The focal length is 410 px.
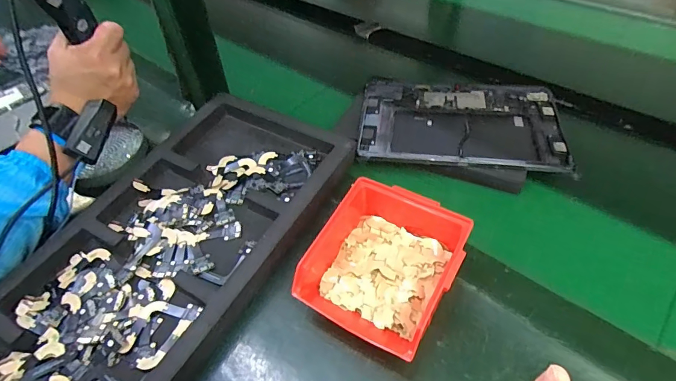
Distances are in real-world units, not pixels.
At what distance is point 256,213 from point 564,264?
0.336 meters

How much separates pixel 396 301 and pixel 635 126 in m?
0.432

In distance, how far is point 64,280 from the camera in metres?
0.421

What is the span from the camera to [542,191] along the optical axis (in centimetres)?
48.8

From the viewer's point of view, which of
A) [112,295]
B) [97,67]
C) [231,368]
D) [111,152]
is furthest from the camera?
[111,152]

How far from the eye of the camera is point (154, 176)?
49.1 cm

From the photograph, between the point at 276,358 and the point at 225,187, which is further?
the point at 225,187

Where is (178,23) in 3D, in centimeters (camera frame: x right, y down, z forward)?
(-18.9, -19.7, 47.9)

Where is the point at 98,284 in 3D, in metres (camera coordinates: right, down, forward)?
(-0.243, 0.095, 0.411)

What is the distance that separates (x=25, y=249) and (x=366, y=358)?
37.5 centimetres

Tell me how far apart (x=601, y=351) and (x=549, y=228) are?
0.478ft

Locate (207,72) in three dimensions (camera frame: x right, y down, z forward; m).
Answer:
(-0.172, -0.155, 0.535)

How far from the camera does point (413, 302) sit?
0.373 metres

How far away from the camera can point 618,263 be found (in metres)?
0.422

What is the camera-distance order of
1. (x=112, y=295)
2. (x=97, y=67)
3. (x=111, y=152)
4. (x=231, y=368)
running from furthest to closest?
1. (x=111, y=152)
2. (x=97, y=67)
3. (x=112, y=295)
4. (x=231, y=368)

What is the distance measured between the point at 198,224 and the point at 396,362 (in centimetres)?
25.6

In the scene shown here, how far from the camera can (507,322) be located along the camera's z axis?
0.371 metres

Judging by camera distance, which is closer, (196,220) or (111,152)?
(196,220)

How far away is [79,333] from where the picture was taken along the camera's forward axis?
14.91 inches

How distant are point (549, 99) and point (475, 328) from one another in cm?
35.3

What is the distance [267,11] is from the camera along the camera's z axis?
0.799m

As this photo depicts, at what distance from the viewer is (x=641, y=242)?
433 millimetres

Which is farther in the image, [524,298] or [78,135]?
[78,135]
